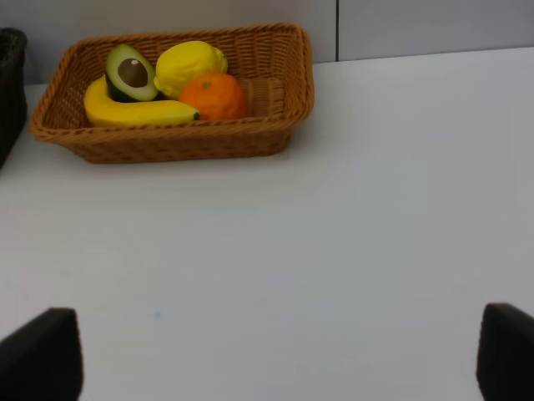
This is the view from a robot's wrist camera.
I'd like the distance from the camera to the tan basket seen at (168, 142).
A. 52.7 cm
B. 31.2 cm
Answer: A
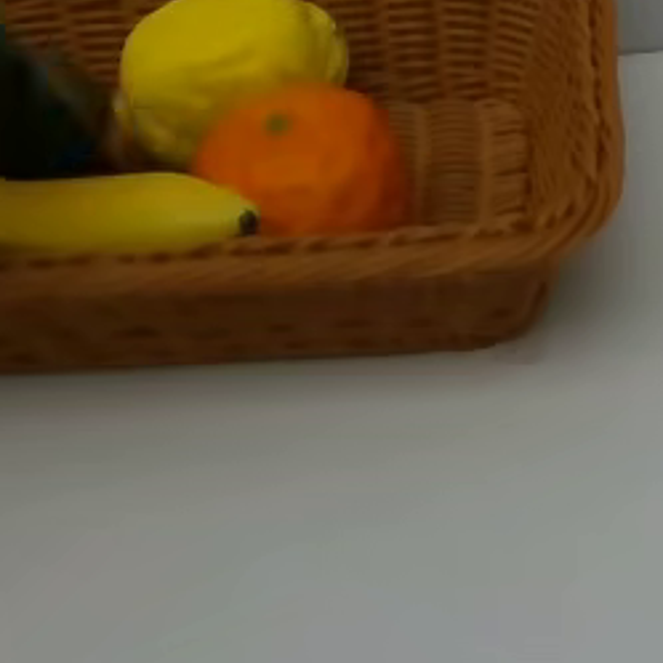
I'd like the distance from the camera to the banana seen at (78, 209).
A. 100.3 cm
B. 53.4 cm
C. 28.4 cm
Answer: B
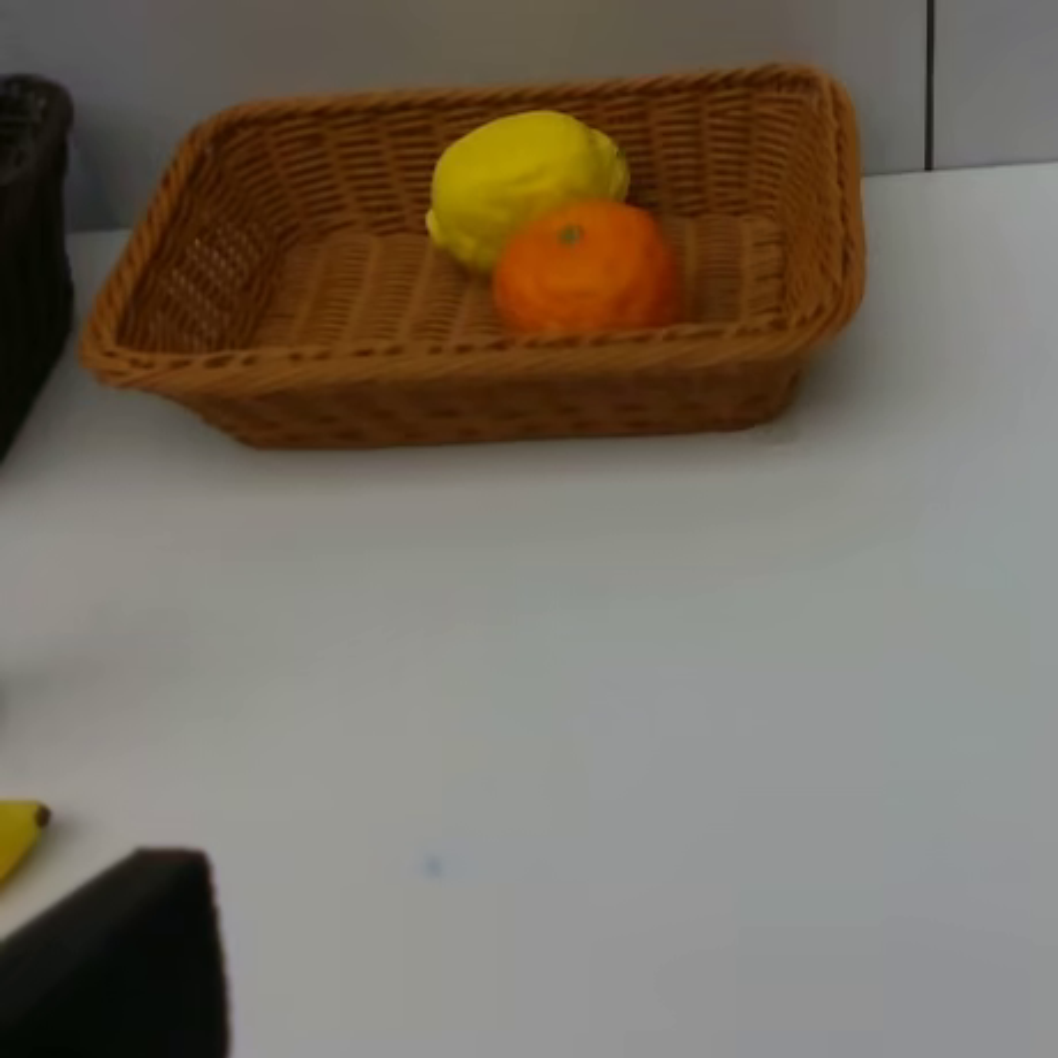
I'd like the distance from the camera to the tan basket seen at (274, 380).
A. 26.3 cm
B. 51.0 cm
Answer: B
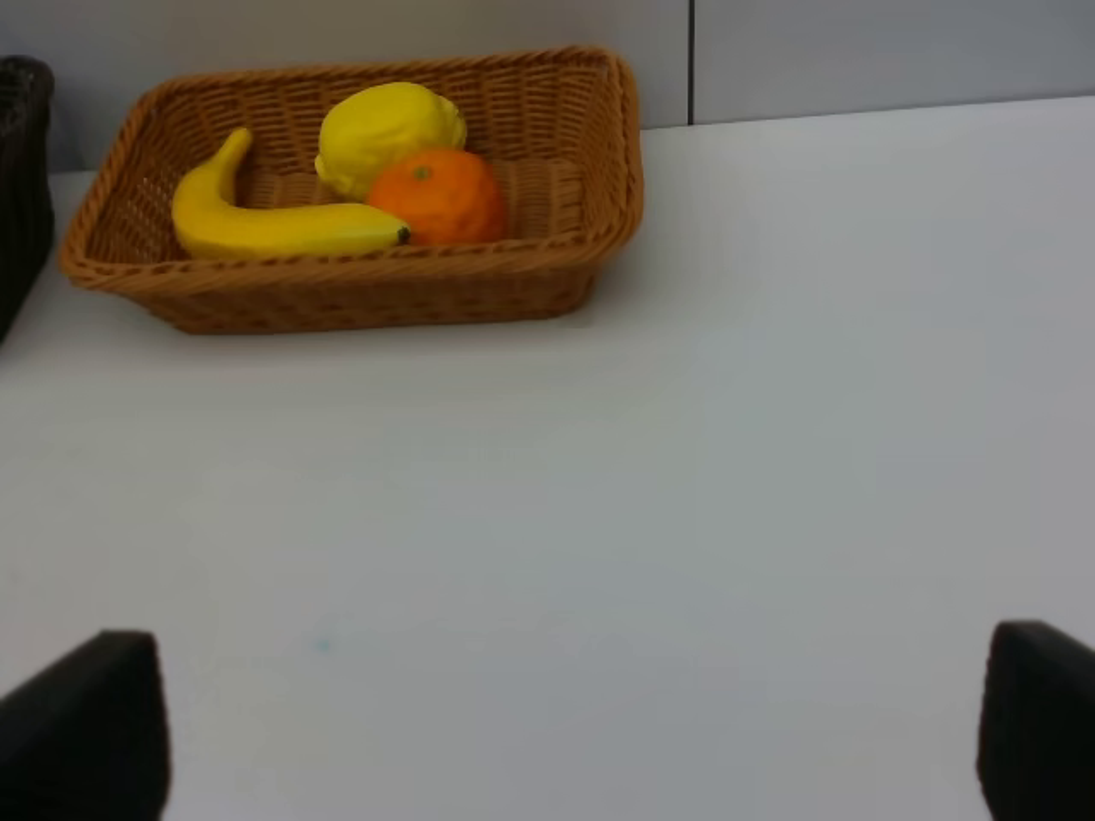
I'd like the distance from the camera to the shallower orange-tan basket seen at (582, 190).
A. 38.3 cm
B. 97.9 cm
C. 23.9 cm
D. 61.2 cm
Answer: D
